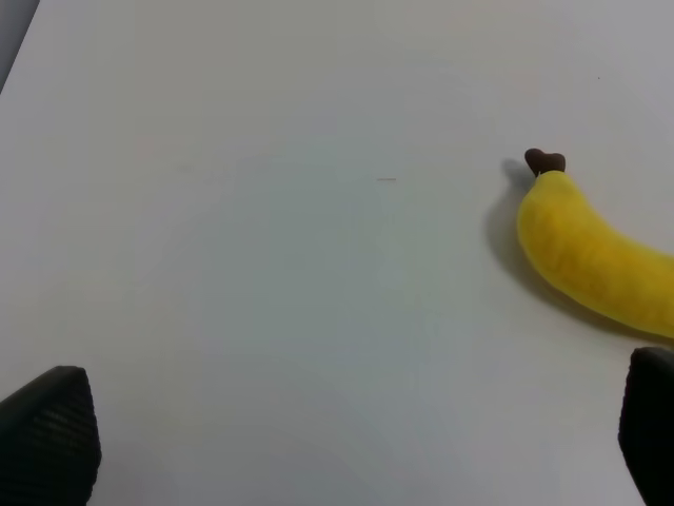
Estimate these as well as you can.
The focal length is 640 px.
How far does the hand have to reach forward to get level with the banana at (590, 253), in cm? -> 24.4 centimetres
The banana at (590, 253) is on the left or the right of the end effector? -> right
